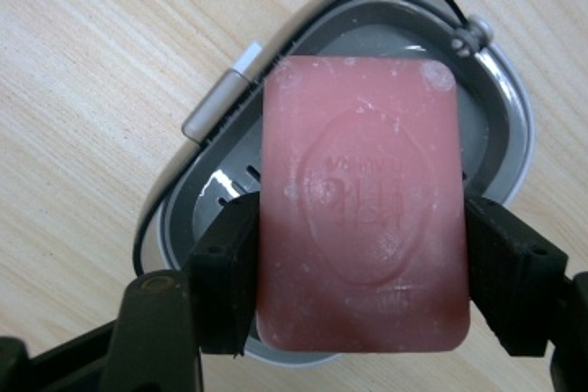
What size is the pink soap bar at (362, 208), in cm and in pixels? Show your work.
Real size ~ 6.9 cm
Edge pixels: (362, 57), (362, 351)
Size in pixels = 351 - 57 = 294 px
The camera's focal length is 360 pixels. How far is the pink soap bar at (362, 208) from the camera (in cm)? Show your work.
Distance = focal length * real size / size in pixels = 360 * 6.9 / 294 = 8.4 cm
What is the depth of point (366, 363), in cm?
18.4
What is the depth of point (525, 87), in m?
0.142
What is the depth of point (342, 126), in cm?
8.3
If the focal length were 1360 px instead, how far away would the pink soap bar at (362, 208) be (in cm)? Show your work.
Distance = focal length * real size / size in pixels = 1360 * 6.9 / 294 = 31.9 cm
